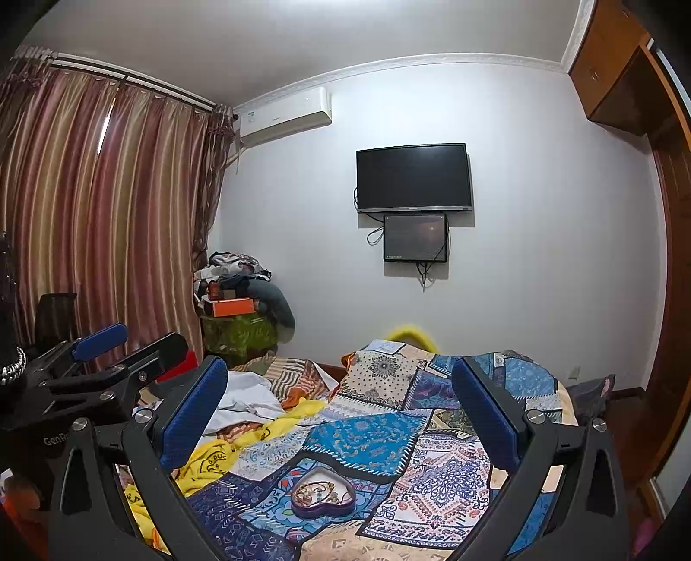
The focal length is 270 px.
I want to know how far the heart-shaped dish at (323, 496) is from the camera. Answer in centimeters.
Roughly 32.2 cm.

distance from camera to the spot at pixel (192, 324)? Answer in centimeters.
It's roughly 178.9 cm from the lens.

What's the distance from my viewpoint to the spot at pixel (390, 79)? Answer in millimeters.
I'd estimate 1554 mm.

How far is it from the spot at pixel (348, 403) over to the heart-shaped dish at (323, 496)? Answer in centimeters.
About 47.0 cm apart.

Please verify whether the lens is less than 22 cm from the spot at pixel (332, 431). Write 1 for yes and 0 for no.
0

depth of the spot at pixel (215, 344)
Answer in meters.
That's 1.784 m.

